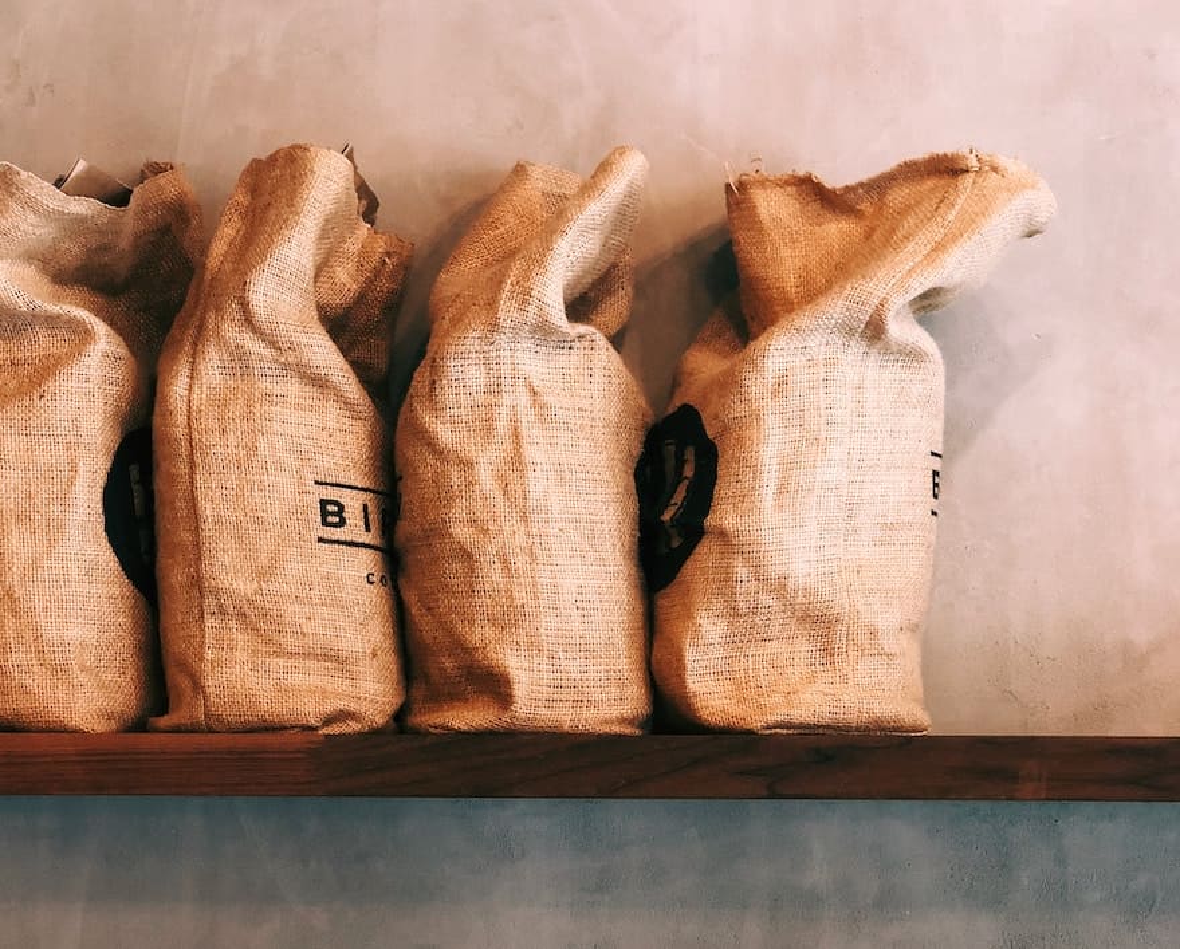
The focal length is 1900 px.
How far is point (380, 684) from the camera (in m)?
1.28
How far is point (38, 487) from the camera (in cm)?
127.5
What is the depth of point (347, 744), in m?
1.23
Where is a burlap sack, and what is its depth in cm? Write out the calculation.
Position in the image: (282, 464)
Edge pixels: (270, 725), (294, 146)
Apparent span = √((294 − 270)² + (725 − 146)²) = 579 px
Physical span ≈ 39.0 cm
Depth = focal length × physical span ÷ apparent span = 1900 × 39.0 ÷ 579 = 128.0 cm
